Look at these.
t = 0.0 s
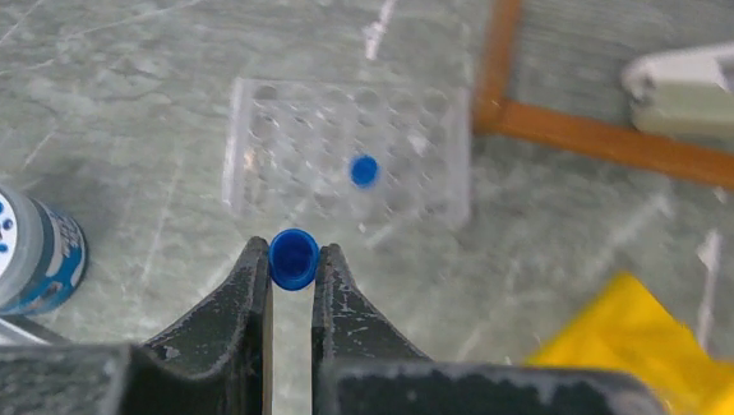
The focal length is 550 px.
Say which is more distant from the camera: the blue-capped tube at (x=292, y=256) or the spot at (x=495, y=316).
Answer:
the spot at (x=495, y=316)
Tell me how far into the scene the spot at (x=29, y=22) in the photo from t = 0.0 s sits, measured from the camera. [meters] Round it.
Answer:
roughly 0.35 m
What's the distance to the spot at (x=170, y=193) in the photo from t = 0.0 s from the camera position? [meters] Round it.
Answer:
roughly 0.32 m
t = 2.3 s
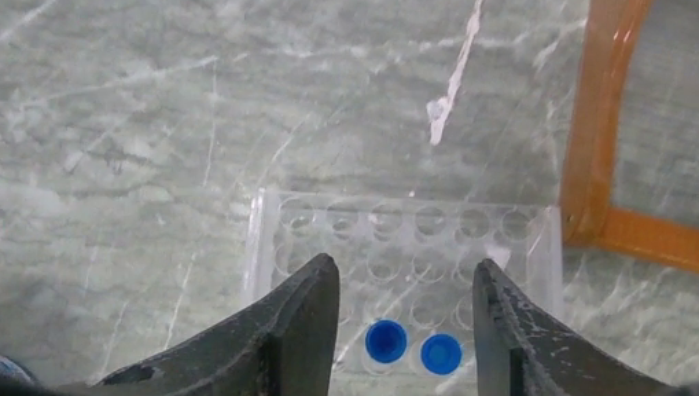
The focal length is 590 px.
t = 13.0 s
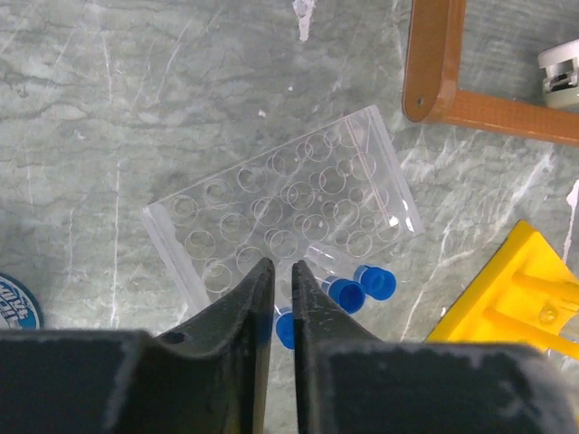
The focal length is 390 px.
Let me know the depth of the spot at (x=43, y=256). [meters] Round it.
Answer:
roughly 0.21 m
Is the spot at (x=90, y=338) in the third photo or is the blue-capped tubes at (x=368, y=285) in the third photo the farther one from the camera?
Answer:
the blue-capped tubes at (x=368, y=285) in the third photo
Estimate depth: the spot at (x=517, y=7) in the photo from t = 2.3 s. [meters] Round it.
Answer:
roughly 0.32 m
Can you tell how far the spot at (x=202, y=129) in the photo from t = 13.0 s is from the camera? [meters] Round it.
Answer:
roughly 0.22 m
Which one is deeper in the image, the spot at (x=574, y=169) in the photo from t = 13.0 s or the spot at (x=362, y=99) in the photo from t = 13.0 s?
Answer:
the spot at (x=574, y=169) in the photo from t = 13.0 s
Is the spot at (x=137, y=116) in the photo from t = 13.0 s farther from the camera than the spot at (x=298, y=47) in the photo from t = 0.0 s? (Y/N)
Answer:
N
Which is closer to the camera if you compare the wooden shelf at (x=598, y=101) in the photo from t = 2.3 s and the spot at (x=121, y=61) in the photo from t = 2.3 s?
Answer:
the wooden shelf at (x=598, y=101) in the photo from t = 2.3 s
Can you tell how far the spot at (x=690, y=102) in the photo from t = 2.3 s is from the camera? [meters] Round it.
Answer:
roughly 0.30 m
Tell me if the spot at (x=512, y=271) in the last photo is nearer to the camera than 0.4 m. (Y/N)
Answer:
Y
